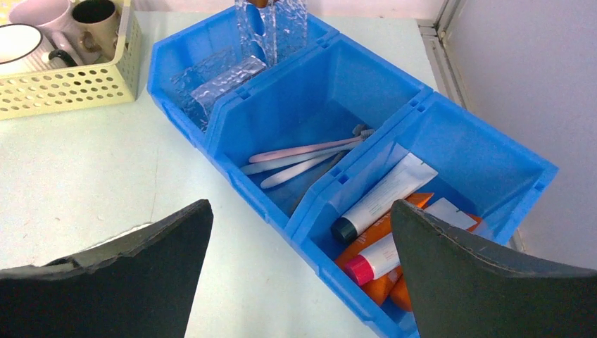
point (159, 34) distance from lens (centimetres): 58.5
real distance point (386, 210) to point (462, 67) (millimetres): 400
